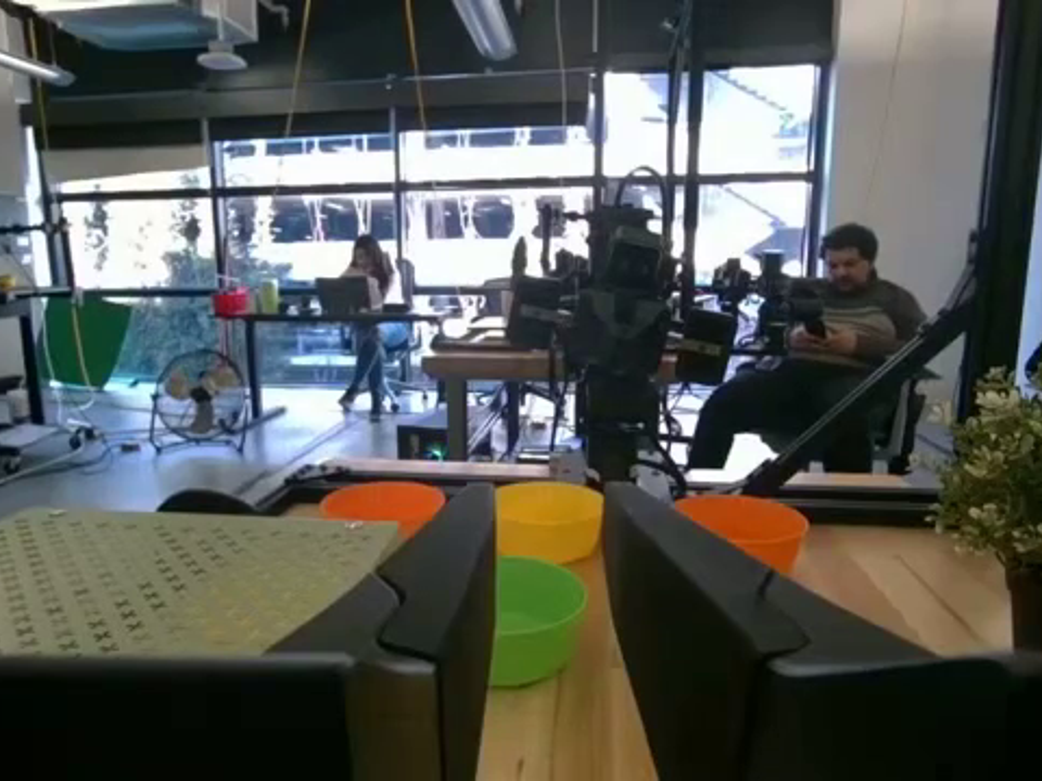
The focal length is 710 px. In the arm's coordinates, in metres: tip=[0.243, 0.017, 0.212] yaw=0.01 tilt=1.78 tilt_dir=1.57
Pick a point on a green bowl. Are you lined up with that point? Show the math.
Green bowl: at (539, 606)
Spot straight below the gripper: below the image
Gap right in the image: about 0.019 m
Gap up in the image: about 0.391 m
Image right, in the arm's axes = (cos(yaw), sin(yaw)) = (cos(0.01), sin(0.01)) = (1.000, 0.010)
Image up, in the arm's axes = (-sin(yaw), cos(yaw)) = (-0.010, 1.000)
Move = gap right * image right + gap up * image up = 0.019 * (1.000, 0.010) + 0.391 * (-0.010, 1.000) = (0.015, 0.391) m
Target = tip + move = (0.243, 0.017) + (0.015, 0.391) = (0.258, 0.408) m
Distance to move = sqrt(0.015^2 + 0.391^2) = 0.391 m
Lined up (within 0.02 m)? 0.391 >= 0.02, so no
